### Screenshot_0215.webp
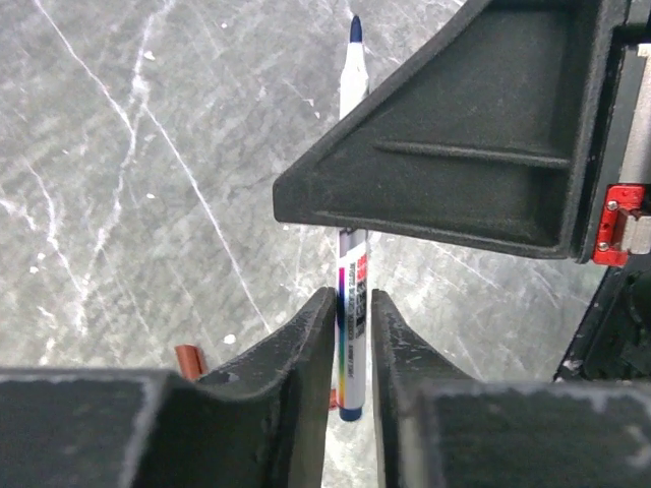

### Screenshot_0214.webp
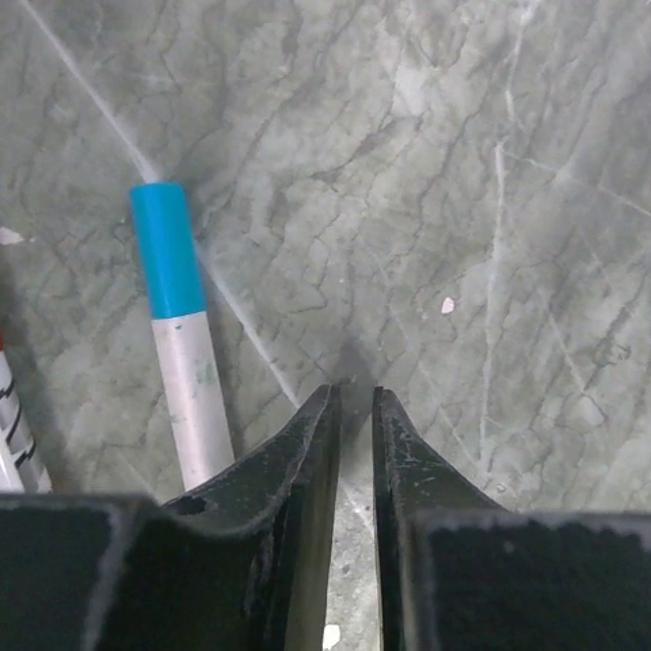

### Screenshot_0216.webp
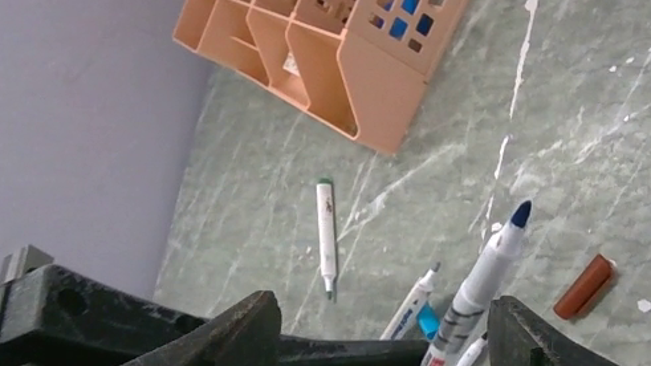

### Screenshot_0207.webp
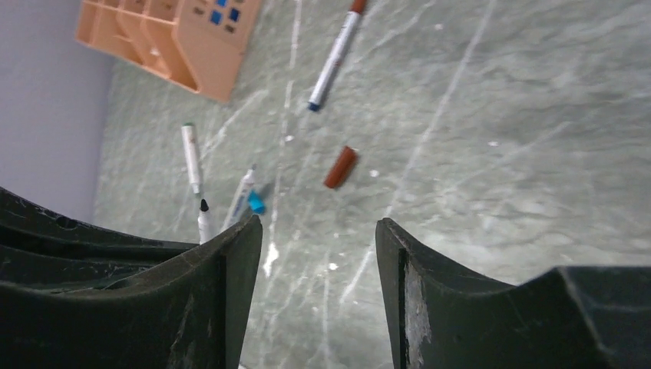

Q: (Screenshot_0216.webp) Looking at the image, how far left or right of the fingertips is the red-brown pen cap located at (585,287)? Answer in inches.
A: 4.2 inches right.
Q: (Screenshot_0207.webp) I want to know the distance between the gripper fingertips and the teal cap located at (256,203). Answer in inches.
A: About 9.1 inches.
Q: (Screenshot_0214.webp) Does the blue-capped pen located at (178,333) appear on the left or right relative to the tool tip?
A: left
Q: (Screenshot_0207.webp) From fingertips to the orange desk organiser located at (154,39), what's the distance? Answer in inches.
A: Distance is 15.3 inches.
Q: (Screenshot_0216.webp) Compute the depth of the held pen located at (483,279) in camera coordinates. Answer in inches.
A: Around 5.9 inches.
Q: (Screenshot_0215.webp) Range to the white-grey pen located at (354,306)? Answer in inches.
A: It's roughly 5.4 inches from the lens.
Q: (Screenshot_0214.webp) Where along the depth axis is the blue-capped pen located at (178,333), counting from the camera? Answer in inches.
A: About 5.3 inches.
